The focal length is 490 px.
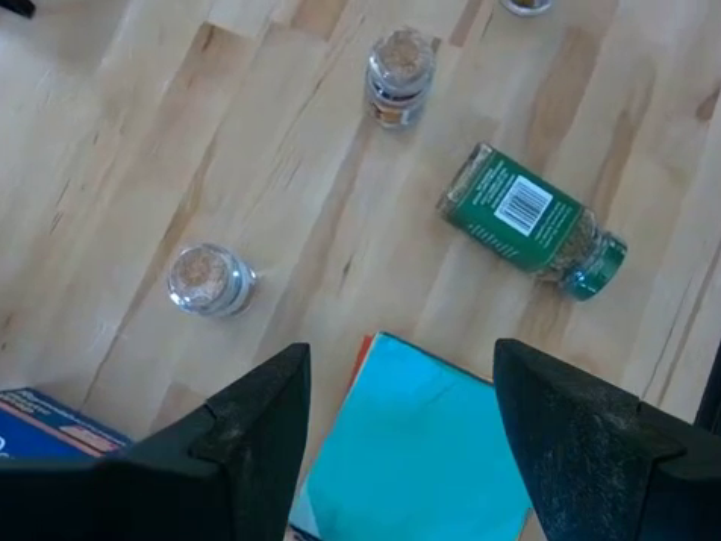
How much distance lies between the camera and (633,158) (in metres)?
0.339

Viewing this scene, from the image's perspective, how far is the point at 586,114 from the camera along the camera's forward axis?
13.47 inches

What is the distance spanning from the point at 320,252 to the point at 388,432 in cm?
12.1

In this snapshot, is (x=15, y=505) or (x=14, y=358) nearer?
(x=15, y=505)

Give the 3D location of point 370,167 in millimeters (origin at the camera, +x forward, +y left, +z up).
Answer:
(333, -6, 70)

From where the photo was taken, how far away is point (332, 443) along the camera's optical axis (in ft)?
0.957

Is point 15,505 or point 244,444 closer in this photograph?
point 15,505

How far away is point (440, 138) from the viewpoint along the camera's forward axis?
0.337 m

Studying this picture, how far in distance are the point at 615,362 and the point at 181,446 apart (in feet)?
1.061

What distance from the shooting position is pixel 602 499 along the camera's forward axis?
67 mm

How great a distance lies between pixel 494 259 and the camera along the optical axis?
32.7 centimetres

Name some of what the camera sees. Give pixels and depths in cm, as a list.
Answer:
- blue box (15, 438): 24.7 cm

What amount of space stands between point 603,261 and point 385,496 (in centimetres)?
18.8

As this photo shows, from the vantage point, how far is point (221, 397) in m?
0.076

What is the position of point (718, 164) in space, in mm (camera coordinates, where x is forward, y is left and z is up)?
(340, -247, 73)

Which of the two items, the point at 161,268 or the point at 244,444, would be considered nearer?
the point at 244,444

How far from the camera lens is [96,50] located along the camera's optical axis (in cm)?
33.8

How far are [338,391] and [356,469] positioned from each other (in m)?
0.048
